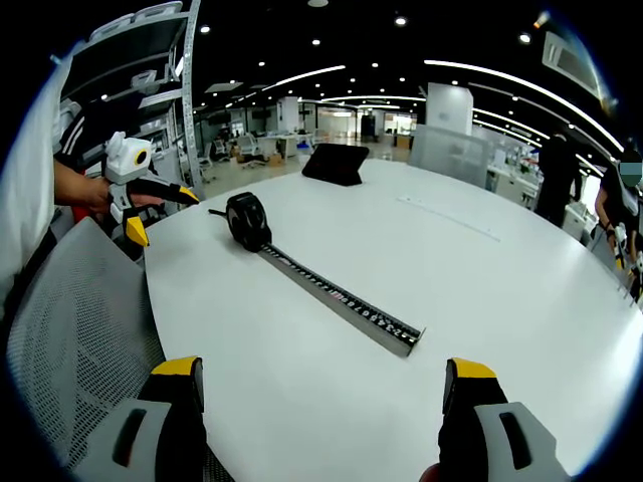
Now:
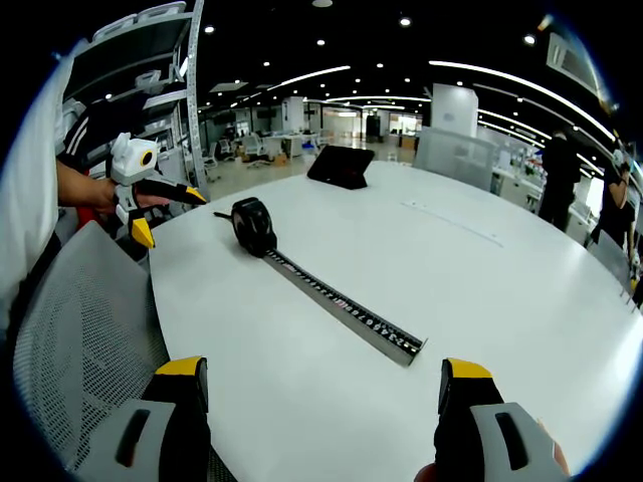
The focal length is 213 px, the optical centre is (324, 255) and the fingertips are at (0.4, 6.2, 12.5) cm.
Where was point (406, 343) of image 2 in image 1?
[404, 333]
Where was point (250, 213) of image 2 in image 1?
[245, 207]
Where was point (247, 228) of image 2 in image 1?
[242, 222]
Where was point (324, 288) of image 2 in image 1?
[319, 280]
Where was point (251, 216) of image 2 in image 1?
[246, 210]
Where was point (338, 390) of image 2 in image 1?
[335, 383]
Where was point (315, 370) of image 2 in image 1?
[312, 363]
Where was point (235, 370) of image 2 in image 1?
[231, 366]
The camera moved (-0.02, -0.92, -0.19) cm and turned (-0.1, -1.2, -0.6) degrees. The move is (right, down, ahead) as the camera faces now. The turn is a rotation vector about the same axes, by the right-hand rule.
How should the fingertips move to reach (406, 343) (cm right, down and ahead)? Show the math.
Same point in image 1: (404, 333)
Lens distortion: too large to triangulate
Estimated depth ≈ 18.4 cm
Right of the camera ≈ 8.0 cm
Down from the camera ≈ 8.6 cm
Offset = (right, down, depth) − fingertips = (8.0, 8.6, 18.4) − (0.4, 6.2, 12.5) = (7.6, 2.4, 5.9) cm
Between the fingers? no
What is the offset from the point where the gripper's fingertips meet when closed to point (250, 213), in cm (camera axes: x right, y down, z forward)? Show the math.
Same point in image 1: (245, 207)
Lens distortion: small
Corrected for the turn = (245, 207) rotated by (0.1, 1.2, 0.6) degrees = (251, 206)
Parallax in y = 206 − 213 = -7 px, too small to triangulate
Estimated depth ≈ 30.2 cm
Right of the camera ≈ -11.0 cm
Down from the camera ≈ -6.3 cm
Offset = (right, down, depth) − fingertips = (-11.0, -6.3, 30.2) − (0.4, 6.2, 12.5) = (-11.4, -12.5, 17.7) cm
Between the fingers? no
